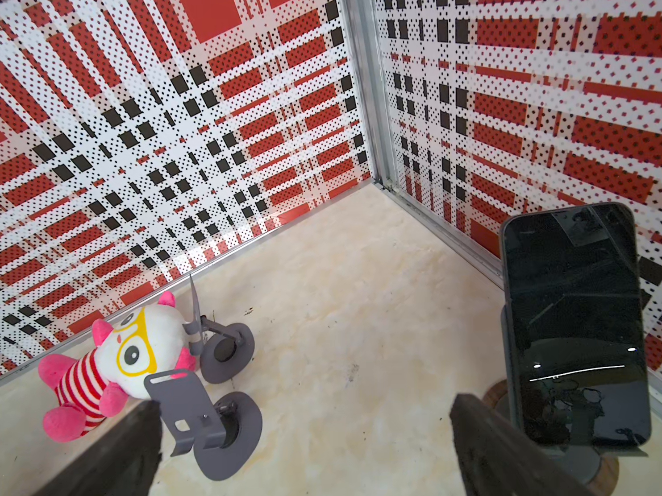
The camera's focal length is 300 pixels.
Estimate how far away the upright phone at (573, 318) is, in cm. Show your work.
True span: about 14.4 cm
Edges: (567, 208), (582, 444)
Span in the image = sqrt((582 - 567)^2 + (444 - 208)^2) = 236 px
Distance from the camera = focal length * true span / span in the image = 300 * 14.4 / 236 = 18.3 cm
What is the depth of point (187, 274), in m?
0.636
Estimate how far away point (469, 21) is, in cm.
31.2
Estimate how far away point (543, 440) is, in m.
0.200
